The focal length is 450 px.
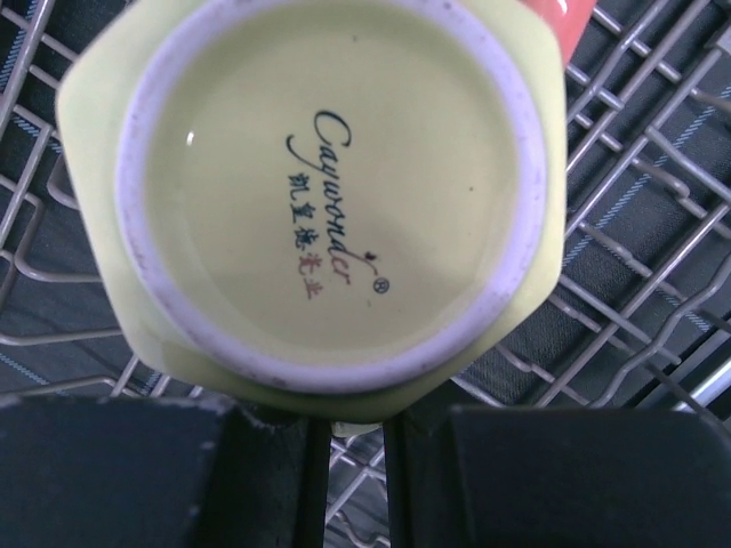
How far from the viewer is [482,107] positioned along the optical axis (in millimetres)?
66

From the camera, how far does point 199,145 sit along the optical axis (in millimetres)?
66

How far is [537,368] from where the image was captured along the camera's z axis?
184mm

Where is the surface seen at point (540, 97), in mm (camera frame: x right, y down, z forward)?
(27, -28, 70)

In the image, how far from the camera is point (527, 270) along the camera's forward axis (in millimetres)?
71

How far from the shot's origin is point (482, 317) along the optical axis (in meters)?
0.07

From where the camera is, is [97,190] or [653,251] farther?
[653,251]

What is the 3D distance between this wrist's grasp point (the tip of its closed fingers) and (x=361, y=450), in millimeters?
82

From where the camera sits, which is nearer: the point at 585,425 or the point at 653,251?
the point at 585,425

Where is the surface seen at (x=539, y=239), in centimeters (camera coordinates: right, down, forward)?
(2.8, -0.6, 7.2)

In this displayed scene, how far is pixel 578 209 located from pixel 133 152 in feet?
0.49

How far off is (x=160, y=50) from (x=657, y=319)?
0.624 ft

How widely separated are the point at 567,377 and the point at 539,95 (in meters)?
0.15

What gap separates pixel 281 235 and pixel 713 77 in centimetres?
16.5

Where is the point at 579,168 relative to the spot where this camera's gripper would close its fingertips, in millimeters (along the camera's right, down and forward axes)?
(80, -56, 11)

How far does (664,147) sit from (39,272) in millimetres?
250

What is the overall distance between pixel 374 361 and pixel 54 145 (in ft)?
0.56

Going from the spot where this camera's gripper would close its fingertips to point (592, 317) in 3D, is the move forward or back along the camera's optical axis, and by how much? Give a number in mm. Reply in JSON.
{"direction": "forward", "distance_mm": 29}

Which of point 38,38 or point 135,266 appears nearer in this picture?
point 135,266

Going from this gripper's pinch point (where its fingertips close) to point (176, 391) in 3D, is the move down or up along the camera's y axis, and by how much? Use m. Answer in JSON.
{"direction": "down", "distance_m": 0.035}

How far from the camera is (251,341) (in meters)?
0.07

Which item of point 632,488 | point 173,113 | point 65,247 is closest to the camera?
point 632,488

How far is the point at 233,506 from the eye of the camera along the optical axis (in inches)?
1.50

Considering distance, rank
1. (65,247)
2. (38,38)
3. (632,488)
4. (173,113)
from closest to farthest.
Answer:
(632,488) < (173,113) < (38,38) < (65,247)

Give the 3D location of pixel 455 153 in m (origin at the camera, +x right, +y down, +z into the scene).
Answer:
(0.013, -0.018, 0.068)

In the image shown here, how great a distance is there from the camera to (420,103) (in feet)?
0.22

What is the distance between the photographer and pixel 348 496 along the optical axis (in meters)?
0.21
